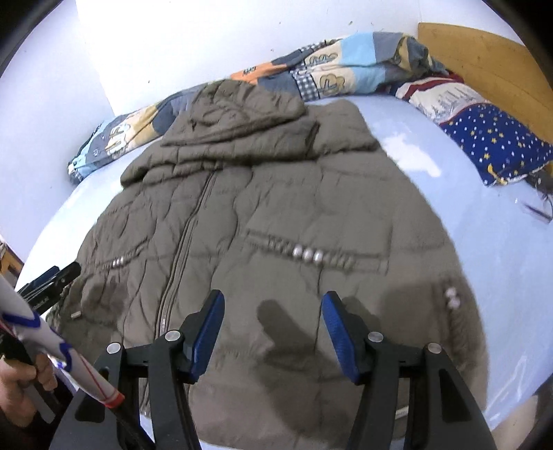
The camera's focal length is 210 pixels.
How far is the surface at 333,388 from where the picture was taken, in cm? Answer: 10.9 cm
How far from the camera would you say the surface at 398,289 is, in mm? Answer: 135 mm
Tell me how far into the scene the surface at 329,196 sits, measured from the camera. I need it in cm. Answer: 21.7 cm
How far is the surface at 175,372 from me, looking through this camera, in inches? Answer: 2.1 in
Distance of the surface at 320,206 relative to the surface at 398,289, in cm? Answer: 11.2 cm
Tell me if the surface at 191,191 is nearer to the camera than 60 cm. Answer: yes
